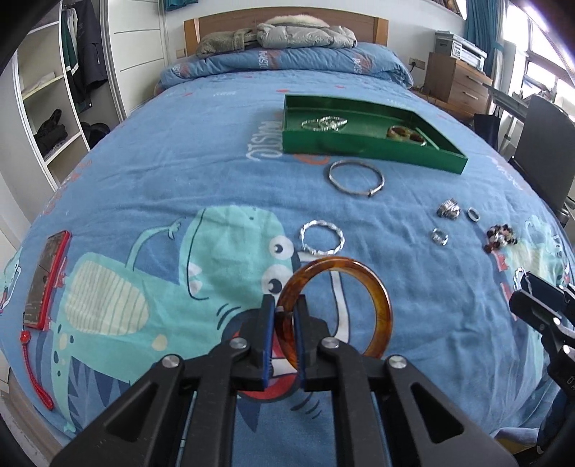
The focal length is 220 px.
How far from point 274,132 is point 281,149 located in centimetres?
6.5

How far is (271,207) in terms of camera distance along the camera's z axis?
21.7 centimetres

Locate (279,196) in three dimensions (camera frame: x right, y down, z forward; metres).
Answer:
(-0.005, -0.047, 0.226)

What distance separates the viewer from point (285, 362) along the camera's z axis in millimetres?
136

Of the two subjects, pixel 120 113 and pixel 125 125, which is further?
pixel 120 113

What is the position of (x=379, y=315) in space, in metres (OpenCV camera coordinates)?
(0.061, 0.047, 0.126)

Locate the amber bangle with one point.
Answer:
(366, 281)

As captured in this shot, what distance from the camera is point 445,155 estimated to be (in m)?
0.249

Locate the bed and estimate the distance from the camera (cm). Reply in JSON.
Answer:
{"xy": [216, 151], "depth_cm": 29.1}

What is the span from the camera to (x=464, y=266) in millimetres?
167

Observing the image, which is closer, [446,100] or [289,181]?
[289,181]

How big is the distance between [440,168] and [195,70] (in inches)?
52.31

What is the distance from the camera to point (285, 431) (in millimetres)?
104

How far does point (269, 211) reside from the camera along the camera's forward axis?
0.214 m

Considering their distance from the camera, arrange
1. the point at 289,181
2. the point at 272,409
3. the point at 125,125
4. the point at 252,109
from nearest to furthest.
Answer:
the point at 272,409 → the point at 289,181 → the point at 252,109 → the point at 125,125

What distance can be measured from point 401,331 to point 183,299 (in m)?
0.176

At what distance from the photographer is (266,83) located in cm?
63.7

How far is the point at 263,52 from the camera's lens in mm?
898

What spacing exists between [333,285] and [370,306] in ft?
0.114
